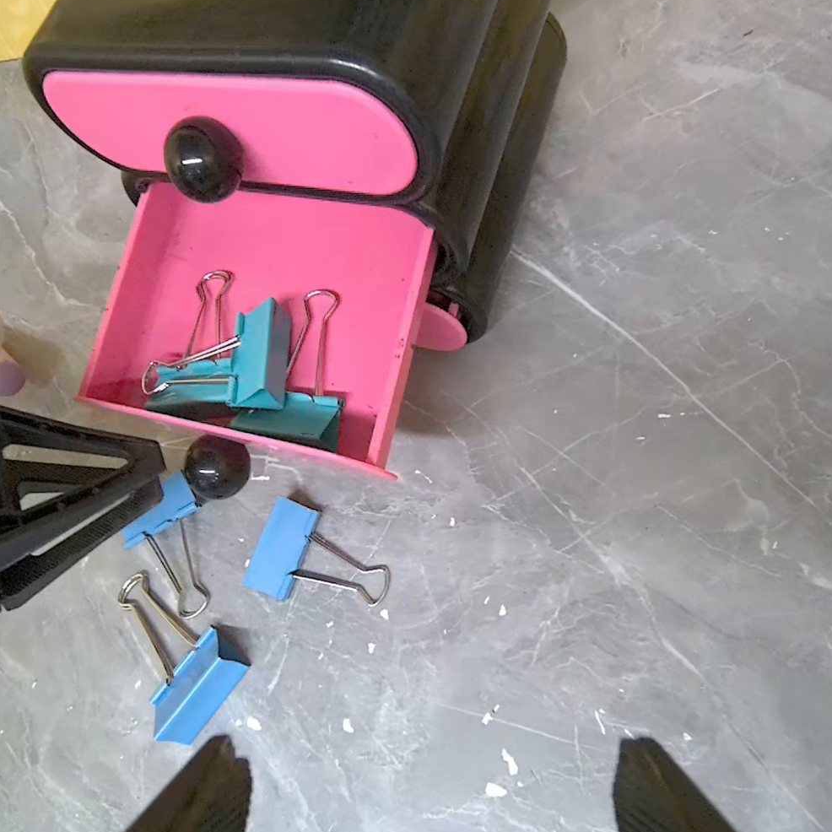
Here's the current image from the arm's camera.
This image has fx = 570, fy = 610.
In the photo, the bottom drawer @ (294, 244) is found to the left of the gripper.
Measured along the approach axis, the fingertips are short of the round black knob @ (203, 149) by 19.0 centimeters.
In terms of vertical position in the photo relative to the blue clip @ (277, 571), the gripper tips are further down.
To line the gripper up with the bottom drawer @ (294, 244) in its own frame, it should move 7.2 centimeters to the left and 3.9 centimeters up.
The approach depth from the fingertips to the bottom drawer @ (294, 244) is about 26.2 centimeters.
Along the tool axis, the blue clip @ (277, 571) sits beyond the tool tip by 19.8 centimeters.
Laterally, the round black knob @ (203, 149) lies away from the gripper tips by 8.9 centimeters to the left.
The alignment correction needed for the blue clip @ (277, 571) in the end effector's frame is 8.4 centimeters to the left and 12.0 centimeters down.
